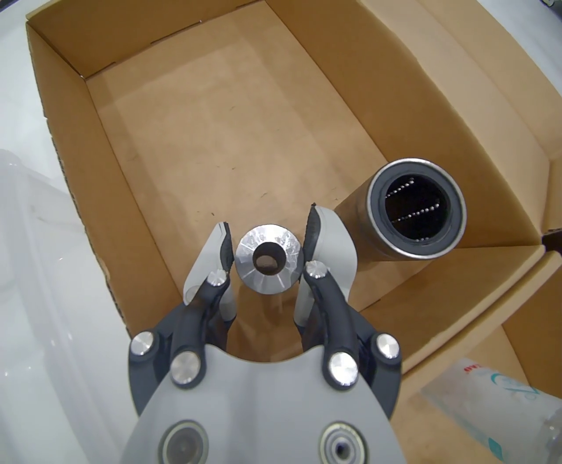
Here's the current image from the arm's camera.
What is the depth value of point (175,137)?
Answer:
18.1 centimetres
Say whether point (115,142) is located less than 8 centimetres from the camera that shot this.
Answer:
no
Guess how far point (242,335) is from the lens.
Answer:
15.3 centimetres
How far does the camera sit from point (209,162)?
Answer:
17.7 centimetres
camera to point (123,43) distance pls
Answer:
18.1 centimetres
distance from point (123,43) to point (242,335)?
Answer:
27.7 centimetres
